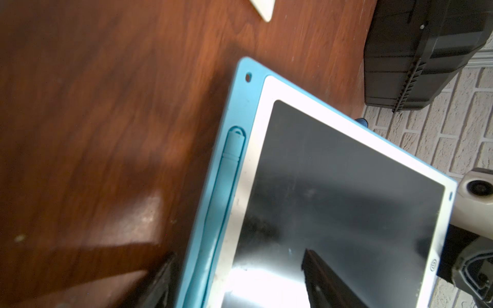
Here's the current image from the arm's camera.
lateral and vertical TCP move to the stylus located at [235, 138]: 0.4 cm left / 5.9 cm up
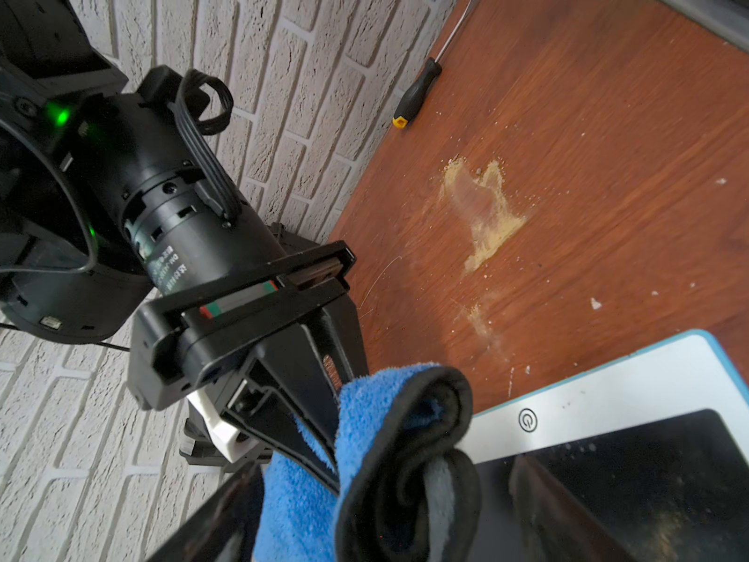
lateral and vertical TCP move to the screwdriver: 2.7 cm right / 11.0 cm up
